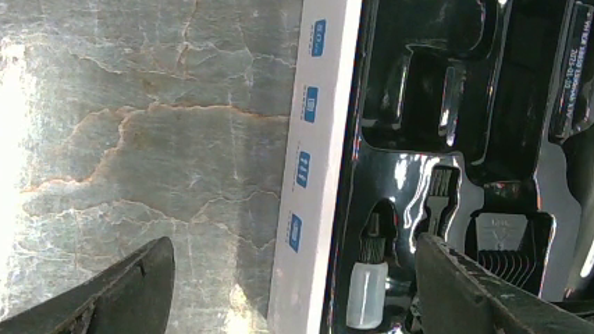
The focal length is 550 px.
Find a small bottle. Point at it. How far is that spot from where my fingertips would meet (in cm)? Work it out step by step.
Where the fingertips would meet: pixel (293, 251), depth ≈ 14.9 cm
Small bottle: pixel (370, 270), depth ≈ 24.7 cm
Forward = object depth − fingertip depth = 24.7 − 14.9 = 9.8 cm
Right of the fingertips ≈ 3.4 cm
Down from the fingertips ≈ 2.1 cm
Total distance = √(forward² + right² + down²) = √(9.8² + 3.4² + 2.1²) = 10.6 cm
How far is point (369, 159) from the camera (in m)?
0.235
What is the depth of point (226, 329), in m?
0.286
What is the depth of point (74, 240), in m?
0.252
